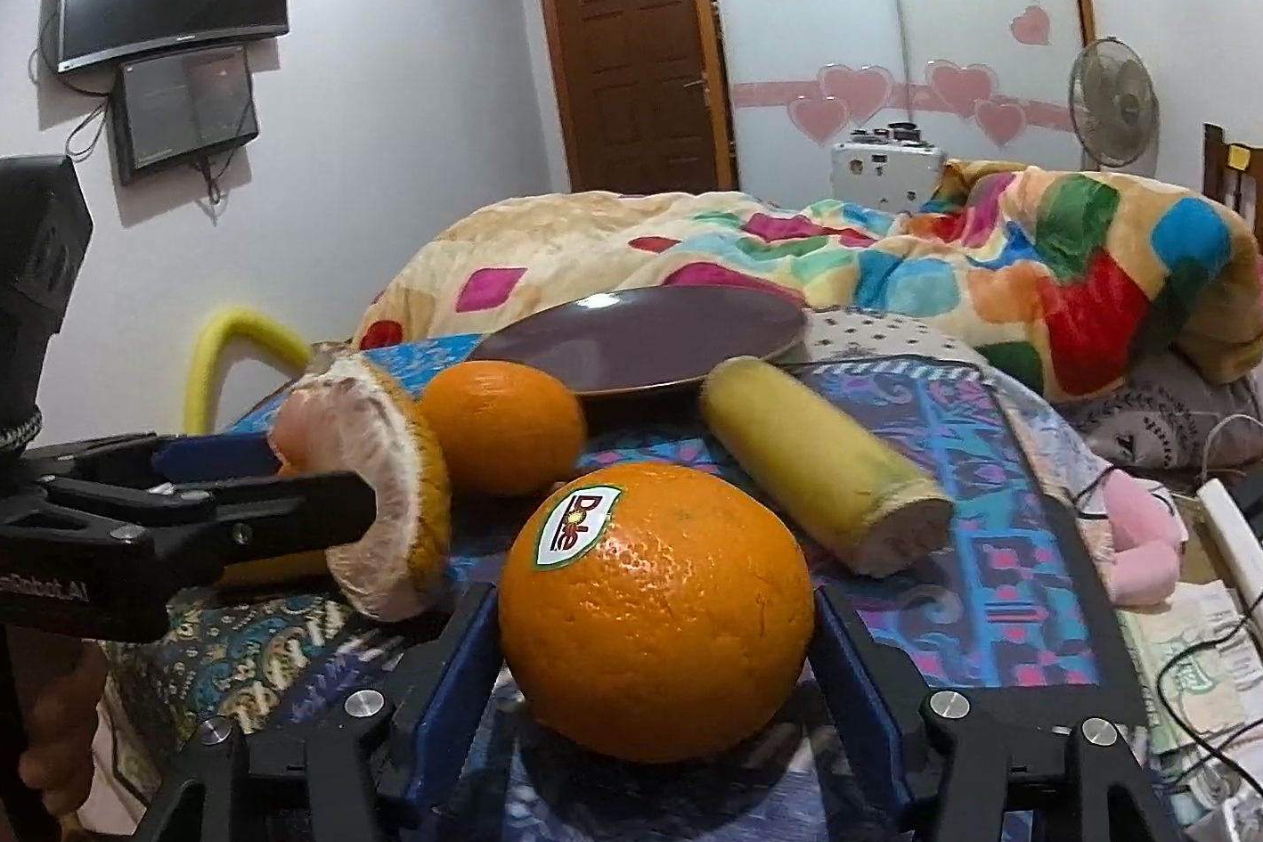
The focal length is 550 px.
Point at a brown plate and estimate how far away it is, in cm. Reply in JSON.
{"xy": [640, 337], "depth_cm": 33.3}
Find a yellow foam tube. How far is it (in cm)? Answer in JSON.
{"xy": [274, 337], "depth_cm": 116.4}
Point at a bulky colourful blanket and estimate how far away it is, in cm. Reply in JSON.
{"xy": [1061, 273], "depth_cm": 49.4}
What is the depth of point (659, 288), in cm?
38.6
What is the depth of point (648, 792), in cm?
10.2
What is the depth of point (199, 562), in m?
0.077
